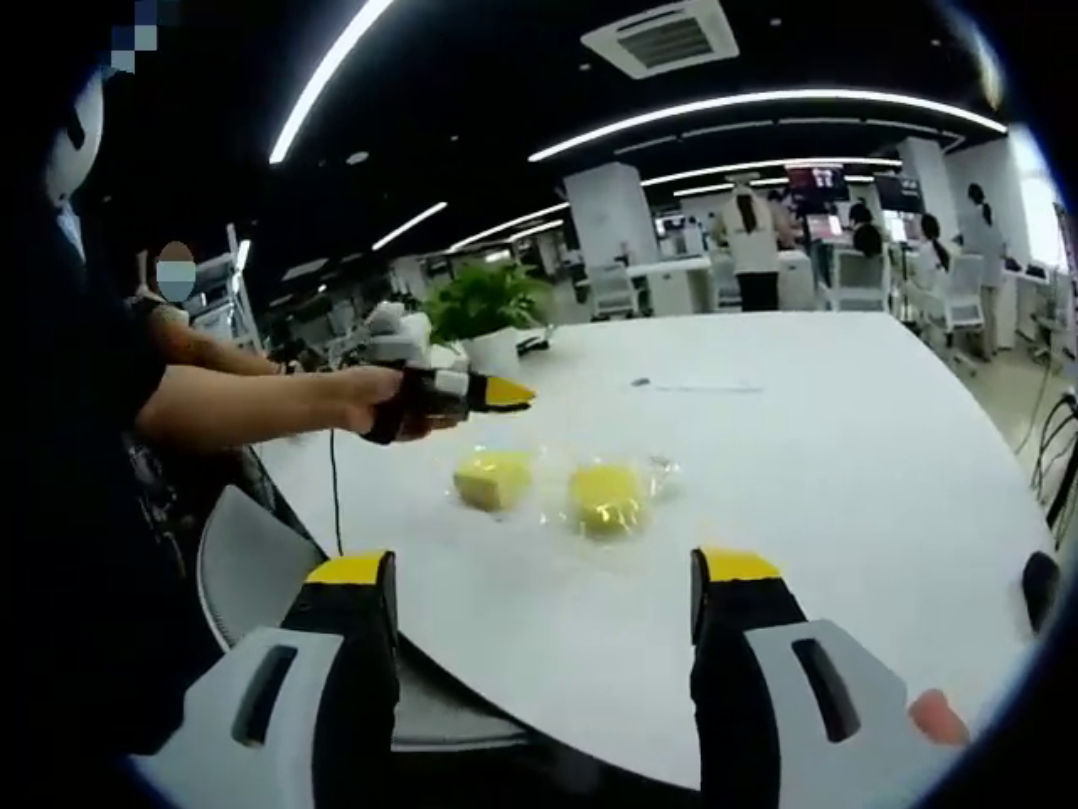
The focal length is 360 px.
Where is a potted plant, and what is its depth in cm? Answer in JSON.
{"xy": [477, 312], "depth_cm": 88.0}
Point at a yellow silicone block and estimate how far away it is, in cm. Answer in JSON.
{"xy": [492, 481], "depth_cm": 42.3}
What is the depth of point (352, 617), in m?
0.067
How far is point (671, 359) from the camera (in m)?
0.761
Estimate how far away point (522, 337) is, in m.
1.244
